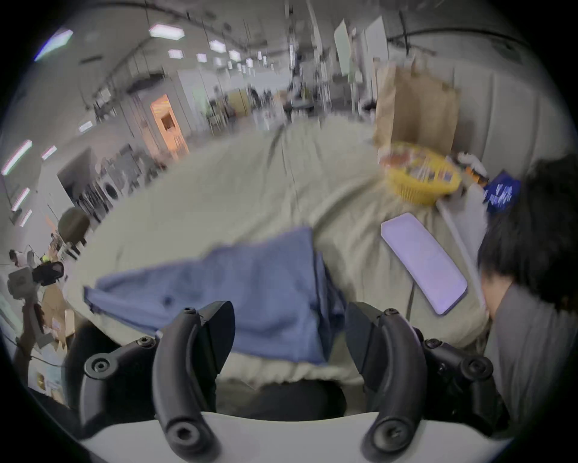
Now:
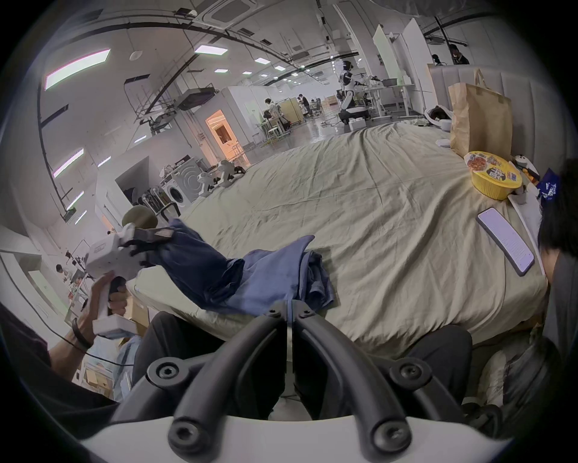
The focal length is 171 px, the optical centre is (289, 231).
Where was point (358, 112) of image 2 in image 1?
[302, 106]
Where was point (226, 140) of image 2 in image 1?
[170, 128]
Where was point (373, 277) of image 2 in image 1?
hidden
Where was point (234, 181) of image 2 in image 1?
[153, 178]
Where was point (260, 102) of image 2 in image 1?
[208, 89]
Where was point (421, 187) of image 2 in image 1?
[315, 188]
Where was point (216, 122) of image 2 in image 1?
[161, 109]
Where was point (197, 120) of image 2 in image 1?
[142, 106]
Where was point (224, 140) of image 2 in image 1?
[168, 128]
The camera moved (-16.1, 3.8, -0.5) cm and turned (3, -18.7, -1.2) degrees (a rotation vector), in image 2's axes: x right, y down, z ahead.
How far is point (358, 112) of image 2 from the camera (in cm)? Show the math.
Same point in image 1: (302, 106)
Lens distortion: too large to triangulate
Depth ≈ 304.2 cm
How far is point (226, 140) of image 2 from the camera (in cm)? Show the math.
Same point in image 1: (170, 128)
Lens distortion: too large to triangulate
Depth ≈ 667.0 cm
